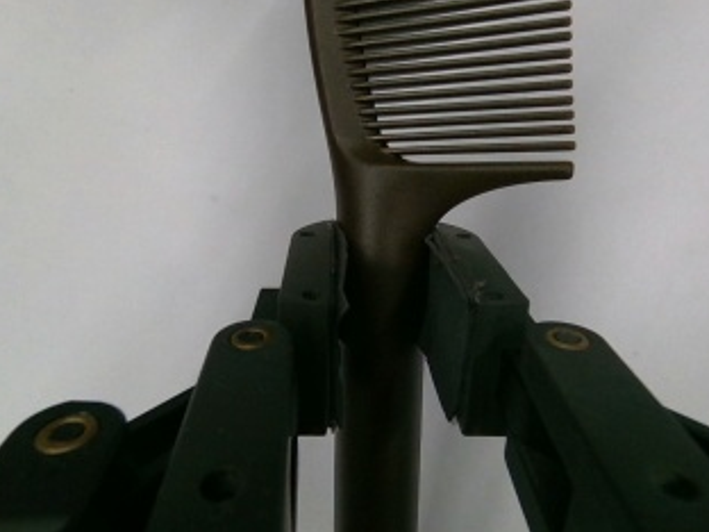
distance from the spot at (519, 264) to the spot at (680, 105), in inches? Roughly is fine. 3 inches
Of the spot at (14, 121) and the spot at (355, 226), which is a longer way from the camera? The spot at (14, 121)
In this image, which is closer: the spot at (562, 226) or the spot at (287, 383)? The spot at (287, 383)
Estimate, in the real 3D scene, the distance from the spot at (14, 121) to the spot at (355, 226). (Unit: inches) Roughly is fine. 7 inches
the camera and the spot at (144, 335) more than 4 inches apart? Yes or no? Yes
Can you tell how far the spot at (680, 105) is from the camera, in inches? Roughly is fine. 6 inches
